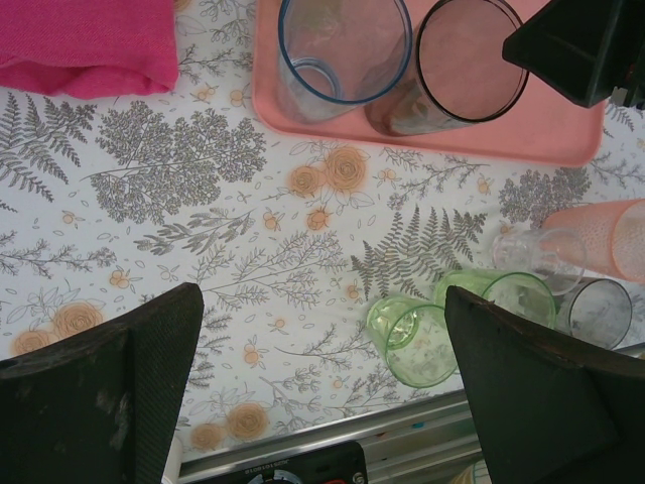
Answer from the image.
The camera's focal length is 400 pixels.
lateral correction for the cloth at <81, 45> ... Left: 18.4 centimetres.
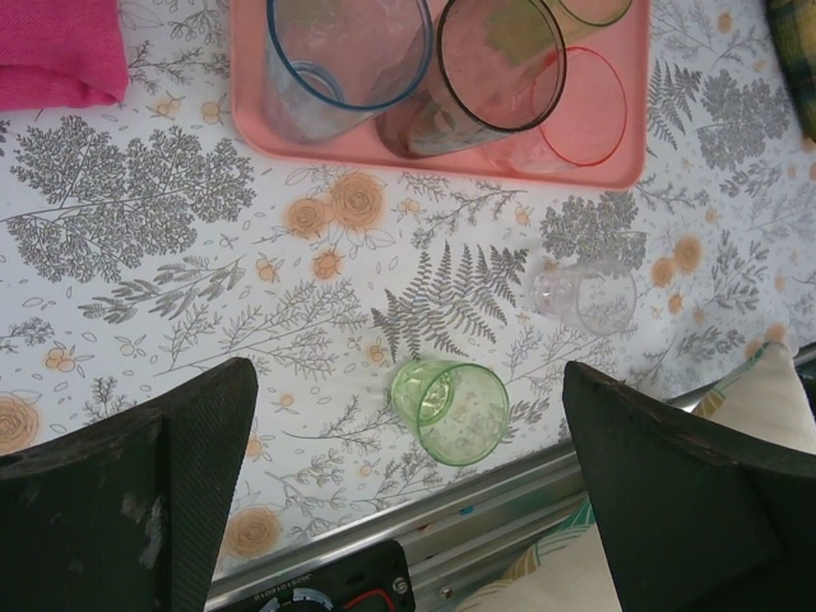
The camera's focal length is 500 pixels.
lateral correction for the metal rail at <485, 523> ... Right: 7.3 centimetres.
